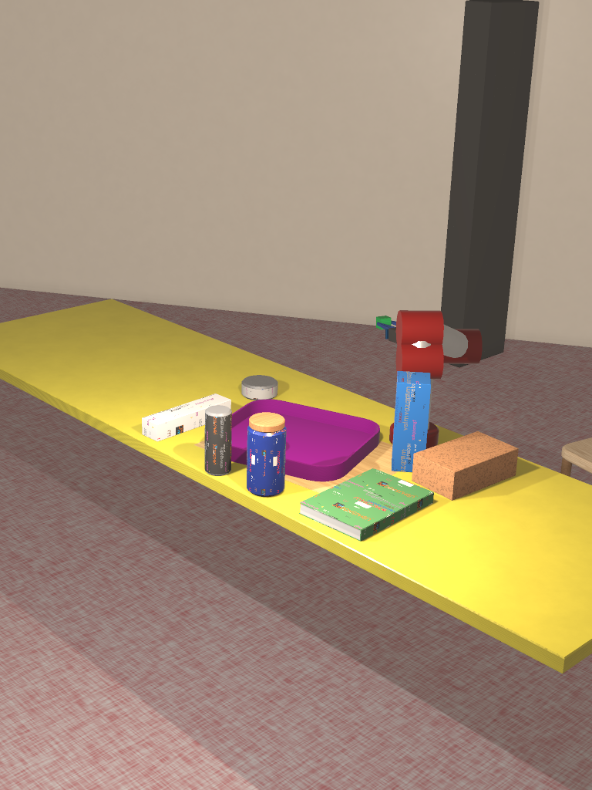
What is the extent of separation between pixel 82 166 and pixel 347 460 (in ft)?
12.445

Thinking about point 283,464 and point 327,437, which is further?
point 327,437

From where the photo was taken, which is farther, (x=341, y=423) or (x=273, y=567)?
(x=273, y=567)

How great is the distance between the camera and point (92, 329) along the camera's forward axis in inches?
122.44

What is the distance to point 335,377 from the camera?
16.139ft

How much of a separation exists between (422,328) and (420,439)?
0.770 ft

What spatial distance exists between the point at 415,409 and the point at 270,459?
320 mm

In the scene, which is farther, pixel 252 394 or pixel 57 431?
pixel 57 431

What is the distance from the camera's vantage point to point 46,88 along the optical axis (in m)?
5.580

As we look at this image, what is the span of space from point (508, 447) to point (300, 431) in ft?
1.506

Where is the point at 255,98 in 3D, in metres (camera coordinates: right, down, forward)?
(-0.189, -1.386, 5.358)

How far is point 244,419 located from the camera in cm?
254.9

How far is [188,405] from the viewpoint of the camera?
252.0cm

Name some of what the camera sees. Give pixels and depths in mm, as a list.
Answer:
- can (259, 387): 2651 mm

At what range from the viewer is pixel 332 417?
252.9 cm

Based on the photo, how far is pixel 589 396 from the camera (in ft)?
15.763

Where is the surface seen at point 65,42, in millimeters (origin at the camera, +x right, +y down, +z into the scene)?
(-1100, -1682, 5477)

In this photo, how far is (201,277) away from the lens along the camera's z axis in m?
5.737
